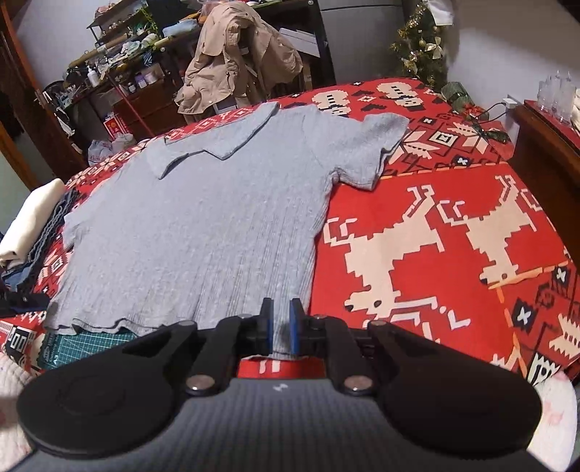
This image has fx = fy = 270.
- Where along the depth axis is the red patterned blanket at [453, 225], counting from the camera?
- 7.9 inches
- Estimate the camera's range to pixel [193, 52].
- 60.0 inches
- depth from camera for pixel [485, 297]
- 6.0 inches
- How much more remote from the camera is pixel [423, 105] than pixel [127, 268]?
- 3.0 inches
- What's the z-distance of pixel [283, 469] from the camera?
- 1.3 inches
